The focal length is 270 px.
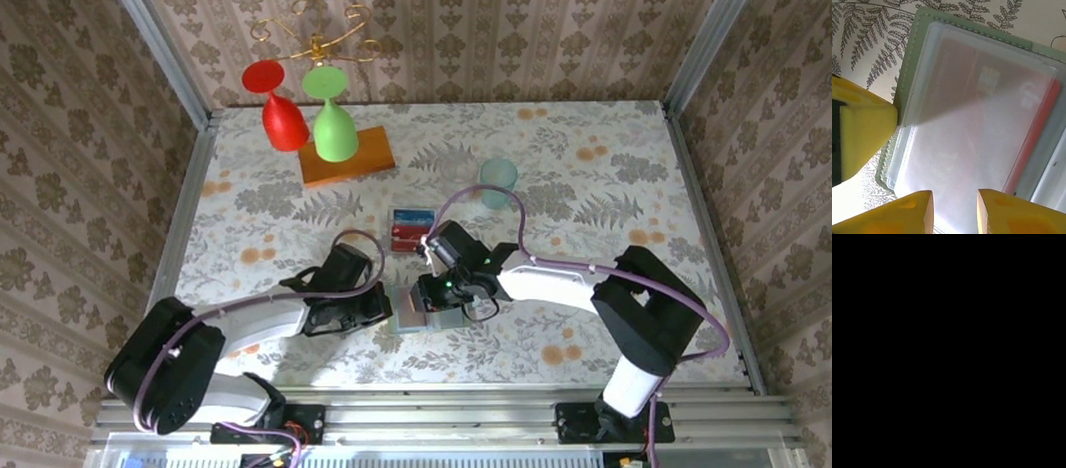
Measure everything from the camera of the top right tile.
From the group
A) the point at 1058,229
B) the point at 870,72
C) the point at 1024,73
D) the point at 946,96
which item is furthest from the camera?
the point at 870,72

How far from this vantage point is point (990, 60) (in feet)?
0.359

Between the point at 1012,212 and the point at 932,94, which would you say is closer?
the point at 1012,212

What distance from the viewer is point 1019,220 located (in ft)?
0.237

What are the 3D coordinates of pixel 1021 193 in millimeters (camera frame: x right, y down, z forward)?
(31, 32, 114)

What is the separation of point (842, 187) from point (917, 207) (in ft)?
0.447

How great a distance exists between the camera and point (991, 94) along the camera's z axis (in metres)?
0.112

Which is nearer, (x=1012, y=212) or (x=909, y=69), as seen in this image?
(x=1012, y=212)

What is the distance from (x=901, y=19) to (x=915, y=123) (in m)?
0.057

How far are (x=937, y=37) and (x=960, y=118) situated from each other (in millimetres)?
39

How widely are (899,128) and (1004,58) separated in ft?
0.223

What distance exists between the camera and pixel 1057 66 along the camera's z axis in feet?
0.325

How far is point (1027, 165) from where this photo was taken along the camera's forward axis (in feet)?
0.362

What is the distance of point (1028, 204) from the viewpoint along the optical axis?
7.9cm

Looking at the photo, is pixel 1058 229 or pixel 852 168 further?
pixel 852 168

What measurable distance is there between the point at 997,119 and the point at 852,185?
0.407 ft

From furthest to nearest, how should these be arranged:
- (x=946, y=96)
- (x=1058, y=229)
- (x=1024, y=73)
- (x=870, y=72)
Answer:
(x=870, y=72) > (x=946, y=96) > (x=1024, y=73) > (x=1058, y=229)

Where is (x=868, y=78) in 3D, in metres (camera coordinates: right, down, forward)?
(-0.049, -0.024, 0.163)

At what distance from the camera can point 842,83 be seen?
135 millimetres

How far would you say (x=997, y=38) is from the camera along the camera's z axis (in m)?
0.116

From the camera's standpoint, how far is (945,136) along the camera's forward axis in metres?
0.128

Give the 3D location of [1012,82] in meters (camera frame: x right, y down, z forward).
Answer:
(0.026, -0.014, 0.107)

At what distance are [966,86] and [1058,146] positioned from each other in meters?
0.045
